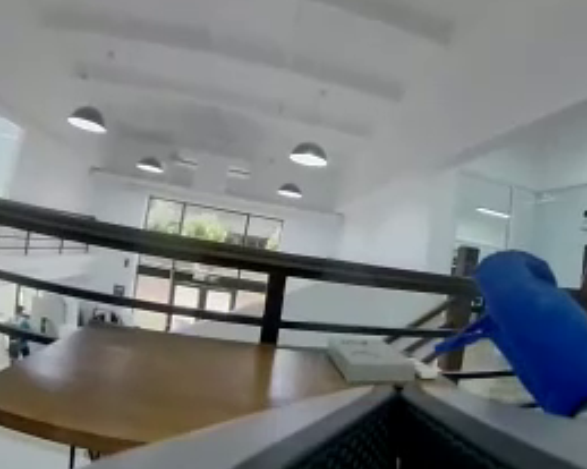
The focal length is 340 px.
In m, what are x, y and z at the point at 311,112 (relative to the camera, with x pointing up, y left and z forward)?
(1.904, -0.233, 5.181)

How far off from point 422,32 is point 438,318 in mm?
2920

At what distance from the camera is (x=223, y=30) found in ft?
12.332

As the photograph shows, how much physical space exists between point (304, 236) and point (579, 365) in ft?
20.132

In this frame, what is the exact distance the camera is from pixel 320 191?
625.5 cm

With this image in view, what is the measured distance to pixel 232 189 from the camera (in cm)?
606.8

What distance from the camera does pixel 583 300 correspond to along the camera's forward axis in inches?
50.92

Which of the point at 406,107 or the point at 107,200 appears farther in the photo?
the point at 107,200

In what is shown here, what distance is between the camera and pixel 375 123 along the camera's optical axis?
16.935 feet

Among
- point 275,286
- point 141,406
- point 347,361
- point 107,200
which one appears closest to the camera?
point 141,406

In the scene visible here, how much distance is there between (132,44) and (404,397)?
16.854 feet

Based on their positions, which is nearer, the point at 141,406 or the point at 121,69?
the point at 141,406

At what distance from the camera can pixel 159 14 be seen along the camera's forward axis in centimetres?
360.0

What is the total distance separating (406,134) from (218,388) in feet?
13.197

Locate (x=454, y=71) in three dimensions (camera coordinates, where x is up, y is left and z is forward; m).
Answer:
(1.706, -1.584, 3.022)

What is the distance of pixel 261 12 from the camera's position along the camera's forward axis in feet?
11.062

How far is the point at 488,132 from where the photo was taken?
7.894 ft
